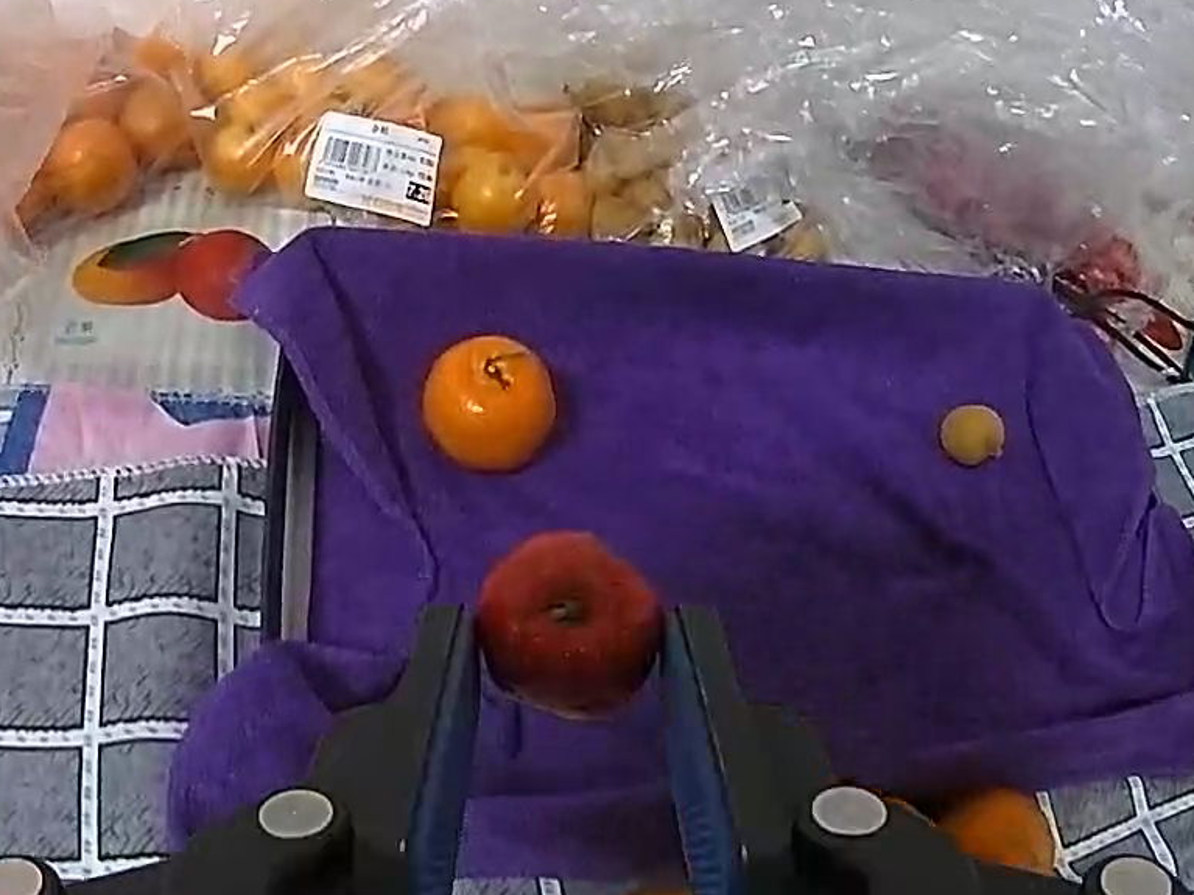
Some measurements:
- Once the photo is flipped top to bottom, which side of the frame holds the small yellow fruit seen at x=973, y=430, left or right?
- right
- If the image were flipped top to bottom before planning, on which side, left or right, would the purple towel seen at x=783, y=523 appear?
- right
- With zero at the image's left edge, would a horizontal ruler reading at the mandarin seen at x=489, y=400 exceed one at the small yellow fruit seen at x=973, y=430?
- no
